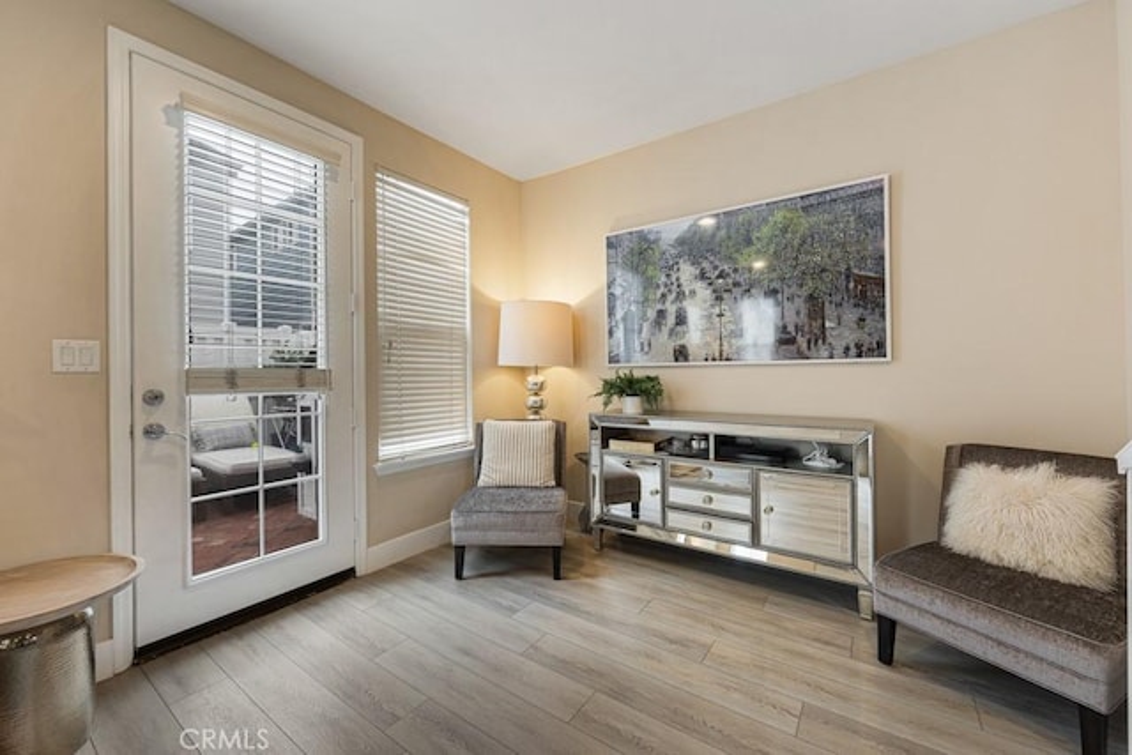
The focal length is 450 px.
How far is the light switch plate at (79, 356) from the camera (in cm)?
162.4
